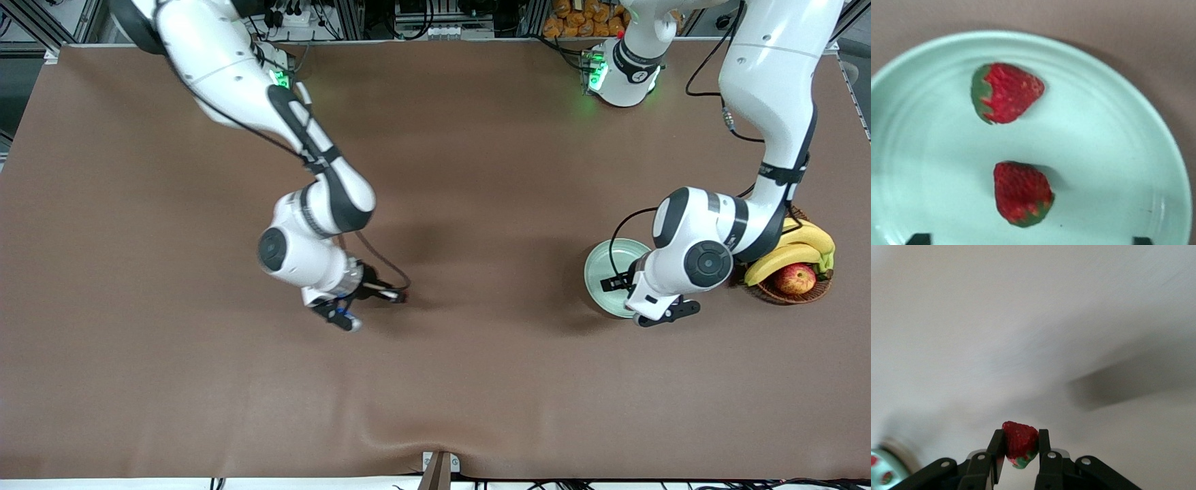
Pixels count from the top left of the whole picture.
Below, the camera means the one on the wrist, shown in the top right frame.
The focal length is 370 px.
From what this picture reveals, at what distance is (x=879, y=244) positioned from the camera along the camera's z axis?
0.775 feet

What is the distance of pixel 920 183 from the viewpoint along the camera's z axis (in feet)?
0.76

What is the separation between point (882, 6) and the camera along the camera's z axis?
20.6 centimetres

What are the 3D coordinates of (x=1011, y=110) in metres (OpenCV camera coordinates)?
(-0.011, -0.006, 0.182)

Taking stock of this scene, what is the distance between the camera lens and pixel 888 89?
0.20 m

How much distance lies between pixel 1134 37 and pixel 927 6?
0.367 feet

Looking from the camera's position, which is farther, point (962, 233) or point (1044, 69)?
point (962, 233)

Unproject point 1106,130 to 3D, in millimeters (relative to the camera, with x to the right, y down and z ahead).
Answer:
(40, 4, 200)

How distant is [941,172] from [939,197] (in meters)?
0.02

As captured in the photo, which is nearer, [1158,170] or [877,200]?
[1158,170]

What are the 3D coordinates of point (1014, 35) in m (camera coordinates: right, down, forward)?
(-0.009, -0.040, 0.172)

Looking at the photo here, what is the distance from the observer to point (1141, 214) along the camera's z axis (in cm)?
21.0

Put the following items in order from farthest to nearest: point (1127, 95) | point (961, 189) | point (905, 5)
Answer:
point (961, 189), point (905, 5), point (1127, 95)

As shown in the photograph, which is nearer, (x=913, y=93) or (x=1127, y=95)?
(x=1127, y=95)

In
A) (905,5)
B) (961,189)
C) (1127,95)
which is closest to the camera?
(1127,95)

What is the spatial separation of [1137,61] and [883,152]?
154 millimetres

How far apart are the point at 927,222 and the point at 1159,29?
0.18 meters

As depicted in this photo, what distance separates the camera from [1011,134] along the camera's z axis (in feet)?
0.70

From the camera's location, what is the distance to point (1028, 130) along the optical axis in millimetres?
210

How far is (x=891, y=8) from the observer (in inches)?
8.08

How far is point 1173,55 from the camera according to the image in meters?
0.19

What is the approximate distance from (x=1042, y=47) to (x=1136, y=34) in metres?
0.05

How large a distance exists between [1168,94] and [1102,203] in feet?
0.24
